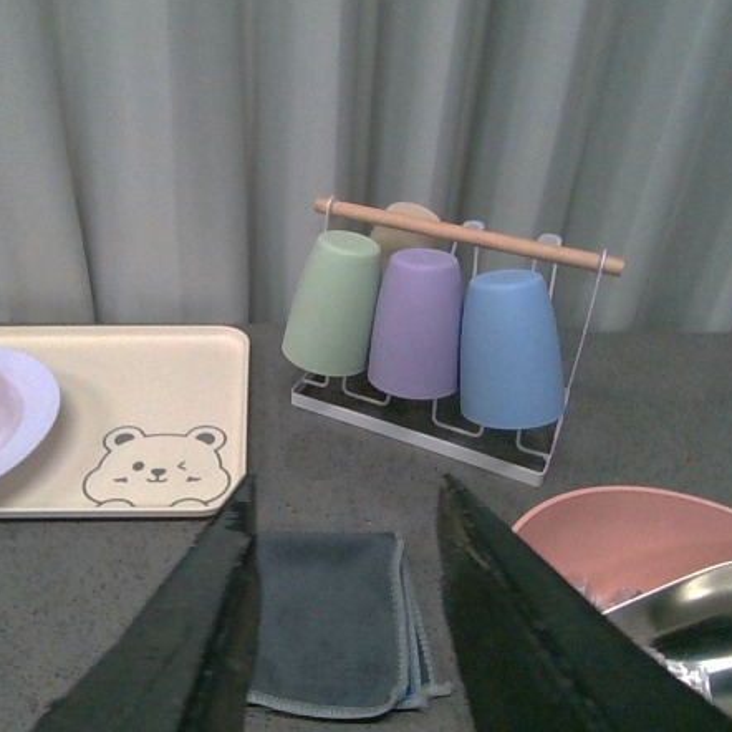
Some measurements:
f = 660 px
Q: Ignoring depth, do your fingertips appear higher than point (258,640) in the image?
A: Yes.
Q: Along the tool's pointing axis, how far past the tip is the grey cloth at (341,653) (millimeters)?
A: 173 mm.
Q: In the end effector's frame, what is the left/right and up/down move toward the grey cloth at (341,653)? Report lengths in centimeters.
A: Move 3.0 cm right and 29.0 cm down.
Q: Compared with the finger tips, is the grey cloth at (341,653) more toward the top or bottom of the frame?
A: The grey cloth at (341,653) is closer to the bottom edge than the finger tips.
